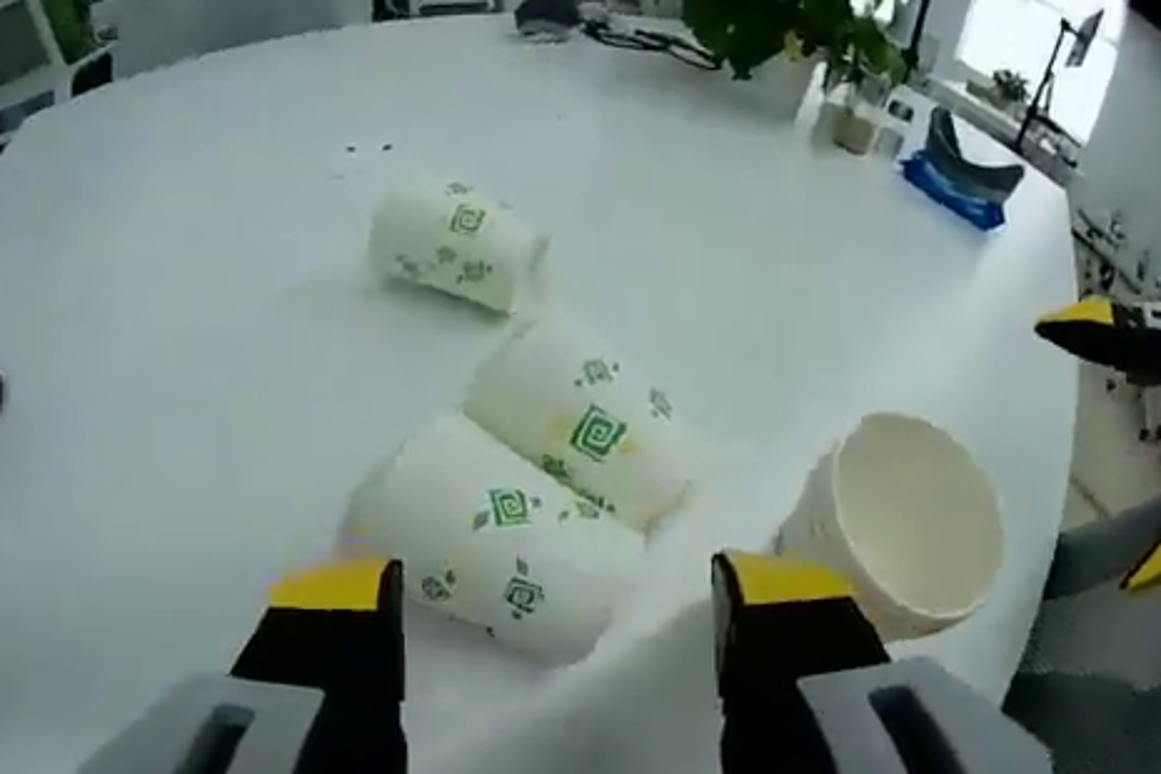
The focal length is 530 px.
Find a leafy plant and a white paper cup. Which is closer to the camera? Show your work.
Leafy plant: at (760, 1), depth ≈ 55.8 cm
White paper cup: at (555, 390), depth ≈ 18.7 cm
Depths: 18.7 < 55.8
Closer: white paper cup
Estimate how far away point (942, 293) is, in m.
0.401
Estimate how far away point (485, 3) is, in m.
2.582
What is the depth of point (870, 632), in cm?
6.5
